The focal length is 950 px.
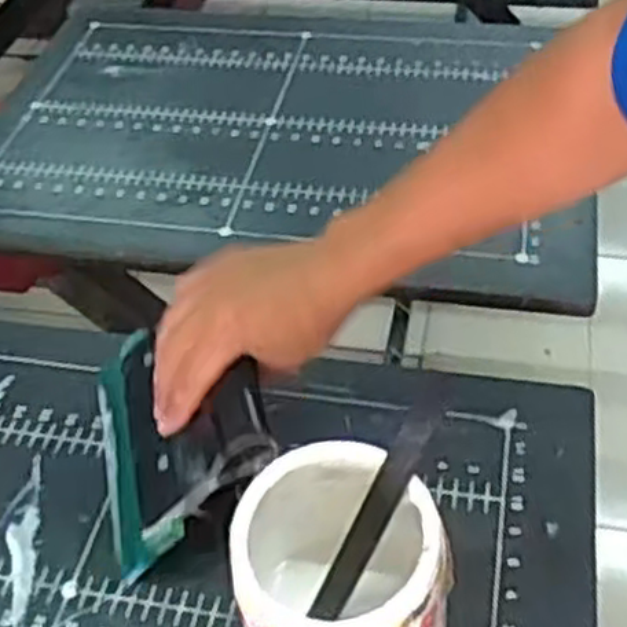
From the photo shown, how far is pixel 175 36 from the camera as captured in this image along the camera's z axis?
3.559ft

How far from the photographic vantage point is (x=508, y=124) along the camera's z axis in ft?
1.66

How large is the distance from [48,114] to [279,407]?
474 millimetres

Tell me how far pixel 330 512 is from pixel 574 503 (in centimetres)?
17.2

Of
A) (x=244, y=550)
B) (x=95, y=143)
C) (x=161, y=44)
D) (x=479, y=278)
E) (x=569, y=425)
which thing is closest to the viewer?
(x=244, y=550)

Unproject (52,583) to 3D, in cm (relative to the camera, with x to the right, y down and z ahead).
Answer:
(-15.9, 16.2, 61.6)

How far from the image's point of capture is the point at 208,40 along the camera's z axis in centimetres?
107.1

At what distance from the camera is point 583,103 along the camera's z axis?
481 mm

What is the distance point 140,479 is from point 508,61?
2.008 feet

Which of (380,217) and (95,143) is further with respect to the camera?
(95,143)

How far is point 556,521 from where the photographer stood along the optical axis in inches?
23.96

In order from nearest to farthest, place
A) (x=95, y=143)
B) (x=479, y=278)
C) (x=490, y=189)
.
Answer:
(x=490, y=189) < (x=479, y=278) < (x=95, y=143)

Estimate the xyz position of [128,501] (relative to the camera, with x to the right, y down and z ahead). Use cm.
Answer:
(-11.9, 11.8, 64.4)

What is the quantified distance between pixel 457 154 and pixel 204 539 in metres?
0.29

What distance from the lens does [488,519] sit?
2.014ft

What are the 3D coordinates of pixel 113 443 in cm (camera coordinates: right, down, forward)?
(-13.6, 8.6, 67.4)

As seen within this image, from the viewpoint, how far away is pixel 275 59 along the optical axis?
1.02 meters

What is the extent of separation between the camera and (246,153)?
0.91 m

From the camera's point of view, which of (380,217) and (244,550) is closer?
(244,550)

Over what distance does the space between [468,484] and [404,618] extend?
0.685ft

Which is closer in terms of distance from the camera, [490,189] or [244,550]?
[244,550]

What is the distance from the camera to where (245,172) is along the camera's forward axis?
0.89 m

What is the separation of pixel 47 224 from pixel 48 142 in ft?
0.42
